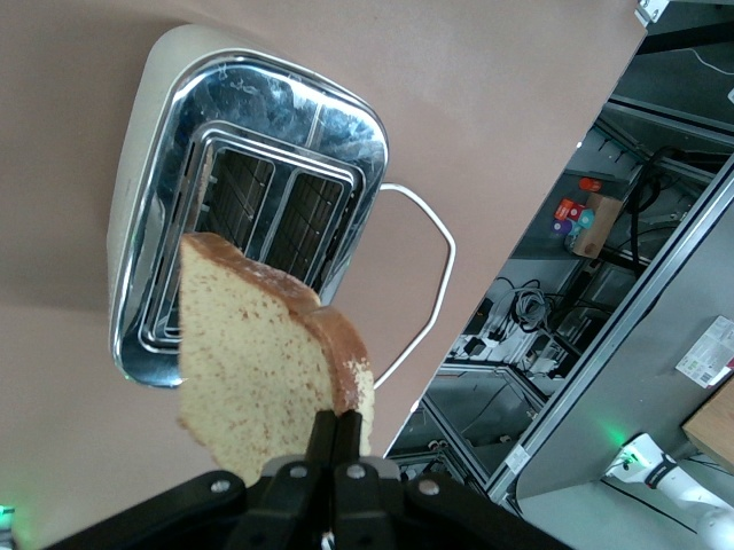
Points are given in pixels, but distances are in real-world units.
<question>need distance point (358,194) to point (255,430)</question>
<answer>Approximately 7.3 inches.</answer>
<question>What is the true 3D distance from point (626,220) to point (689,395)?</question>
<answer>Roughly 30.1 inches in a straight line.</answer>
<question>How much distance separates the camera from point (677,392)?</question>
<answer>About 61.4 inches.</answer>
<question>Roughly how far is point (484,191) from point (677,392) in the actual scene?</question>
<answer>Roughly 56.2 inches in a straight line.</answer>
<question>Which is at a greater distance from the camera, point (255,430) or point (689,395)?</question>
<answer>Point (689,395), it's more distant.</answer>
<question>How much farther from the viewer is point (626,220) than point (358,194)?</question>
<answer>Something like 64.6 inches.</answer>
